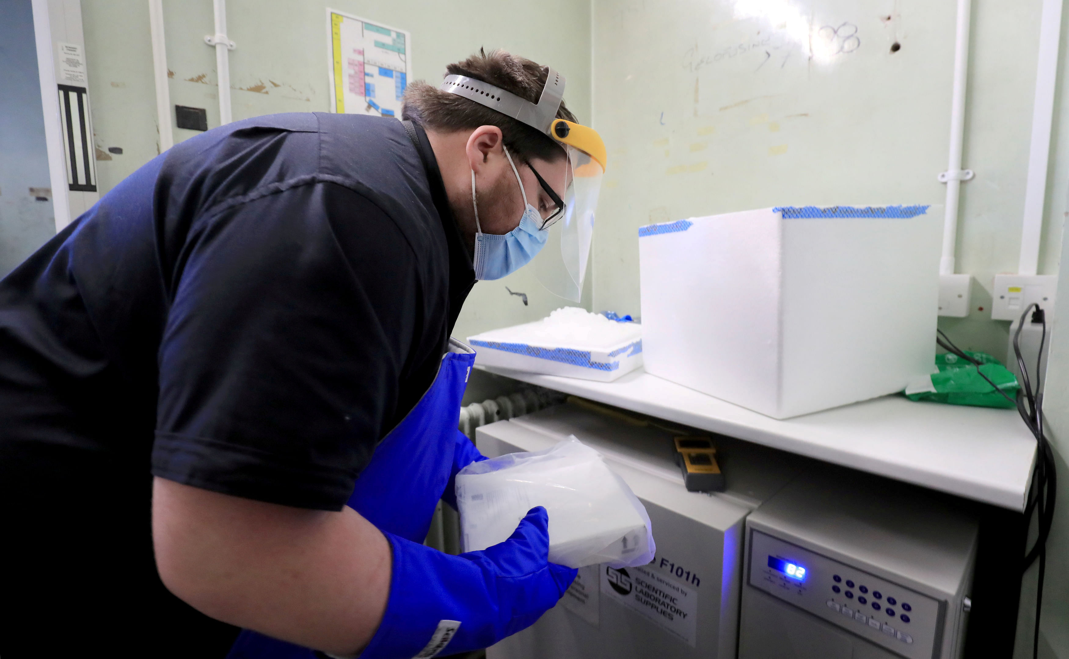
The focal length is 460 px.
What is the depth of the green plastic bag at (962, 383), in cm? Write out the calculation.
Endpoints: (907, 385), (1016, 394)
True size ≈ 20.3 cm
Size in the image = √((1016 − 907)² + (394 − 385)²) = 109 px
Distance = focal length × true size ÷ size in the image = 460 × 20.3 ÷ 109 = 85.7 cm
